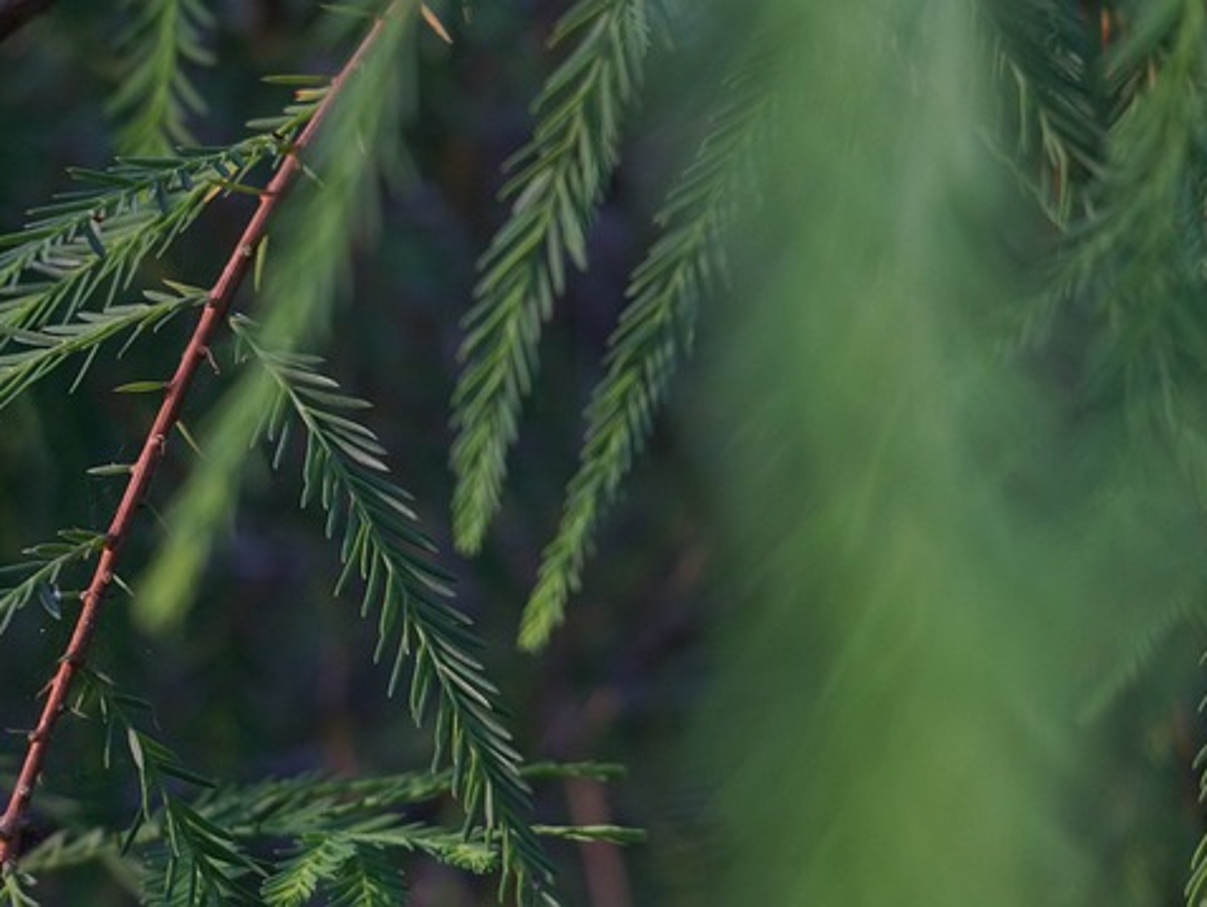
I'm curious how long the evergreen sprig at x=645, y=354 is. Give it in m.

0.095 meters

What's the camera depth reading for the evergreen sprig at x=645, y=354 in m?

0.447 meters

